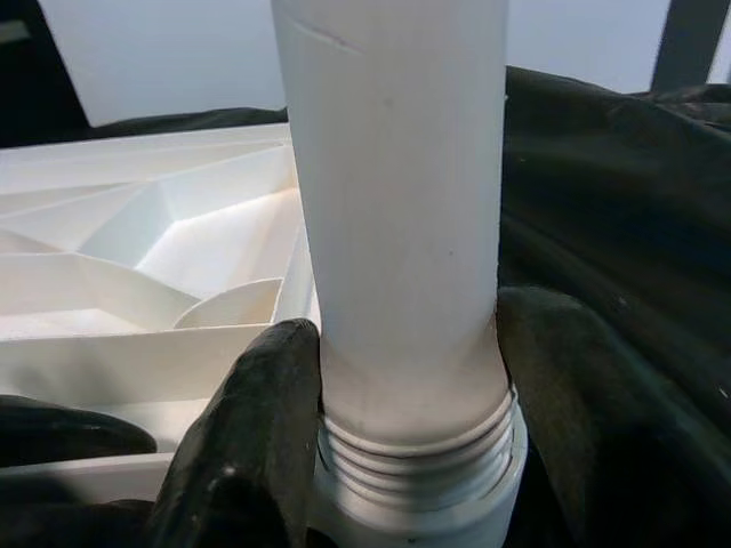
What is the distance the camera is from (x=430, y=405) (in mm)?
83

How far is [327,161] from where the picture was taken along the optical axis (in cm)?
7.3

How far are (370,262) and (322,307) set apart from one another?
1.8 cm

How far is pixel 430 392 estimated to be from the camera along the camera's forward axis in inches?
3.26

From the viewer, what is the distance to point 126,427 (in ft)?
0.410

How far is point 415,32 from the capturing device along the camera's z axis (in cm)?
6.1

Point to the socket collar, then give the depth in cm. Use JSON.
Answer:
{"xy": [424, 515], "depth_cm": 8.6}

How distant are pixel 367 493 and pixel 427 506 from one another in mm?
11

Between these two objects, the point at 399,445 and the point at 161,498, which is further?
the point at 399,445

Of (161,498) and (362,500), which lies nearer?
(161,498)

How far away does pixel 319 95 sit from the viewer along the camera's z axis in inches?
2.74

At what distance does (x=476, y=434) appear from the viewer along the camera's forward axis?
82 mm

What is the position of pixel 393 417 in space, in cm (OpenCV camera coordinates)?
(0.5, 2.7, 8.4)

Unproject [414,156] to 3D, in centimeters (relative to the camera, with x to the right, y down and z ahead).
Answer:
(0.7, -1.6, 6.8)

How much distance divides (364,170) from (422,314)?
0.084ft

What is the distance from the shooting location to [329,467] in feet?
0.295
